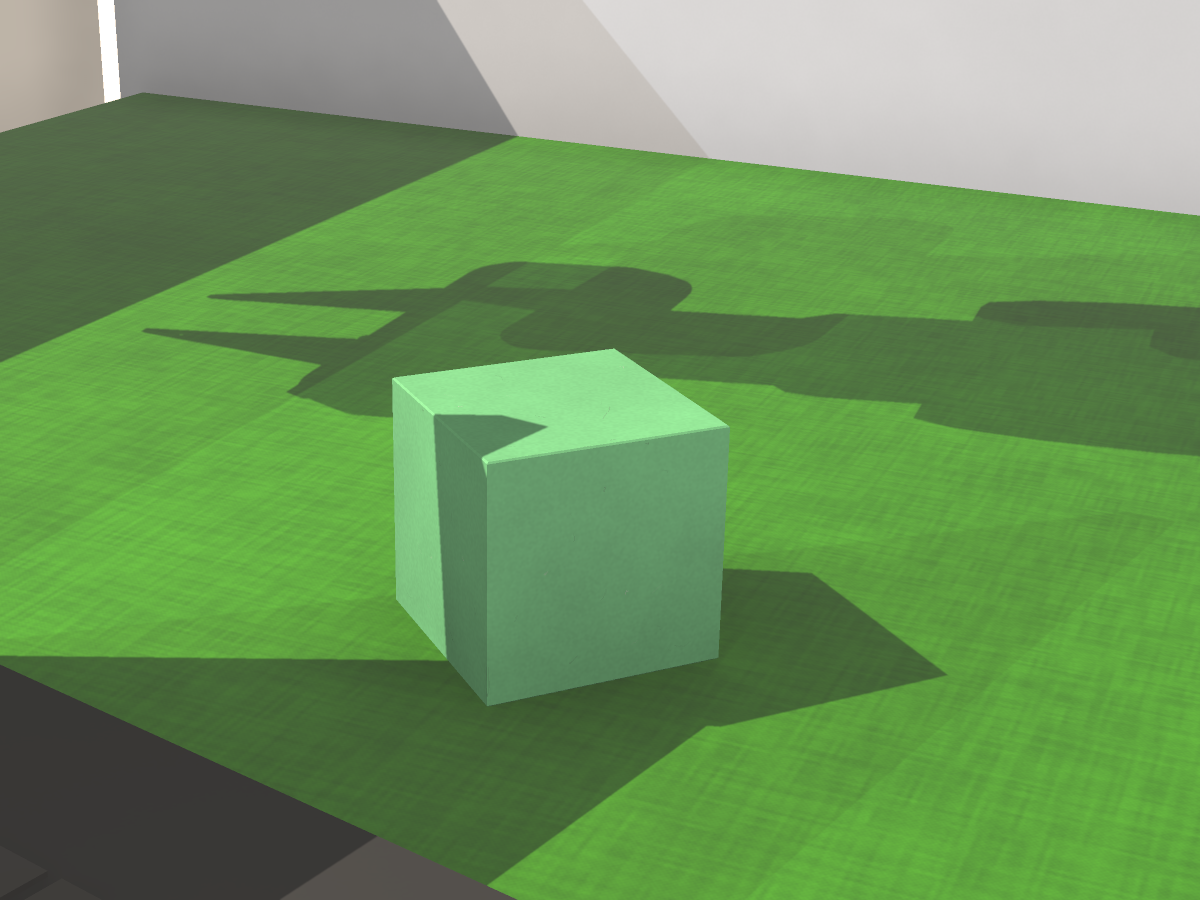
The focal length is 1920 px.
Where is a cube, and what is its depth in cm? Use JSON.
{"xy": [558, 521], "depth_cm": 33.3}
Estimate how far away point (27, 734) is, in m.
0.30
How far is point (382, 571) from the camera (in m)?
0.39
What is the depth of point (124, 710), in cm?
33.6
